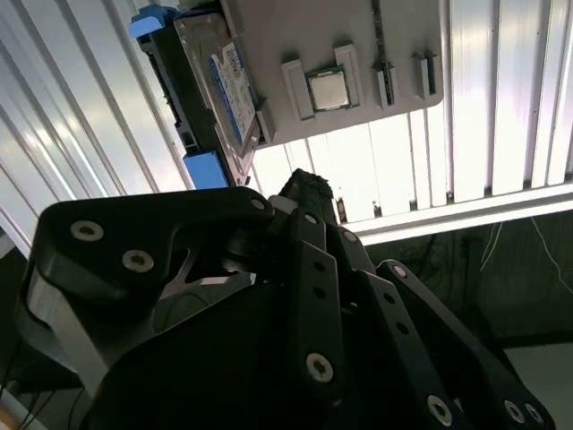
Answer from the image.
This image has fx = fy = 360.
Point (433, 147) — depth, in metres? 0.36 m
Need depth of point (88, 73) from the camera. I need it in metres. 0.34 m
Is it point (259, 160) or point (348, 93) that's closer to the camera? point (348, 93)
